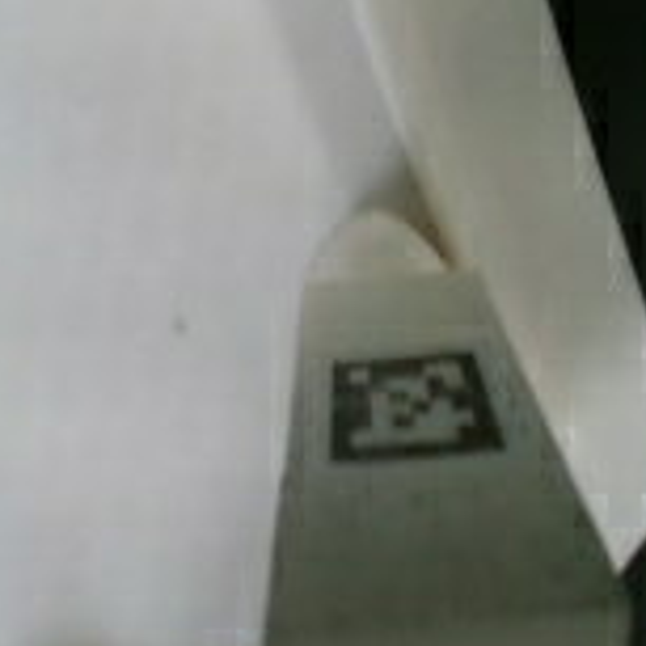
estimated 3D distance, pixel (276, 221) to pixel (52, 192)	1.8 inches
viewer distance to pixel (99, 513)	5.9 inches
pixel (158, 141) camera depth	5.6 inches
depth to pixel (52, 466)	5.8 inches
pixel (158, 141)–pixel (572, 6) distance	3.5 inches
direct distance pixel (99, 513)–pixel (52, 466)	0.4 inches
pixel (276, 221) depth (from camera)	5.7 inches
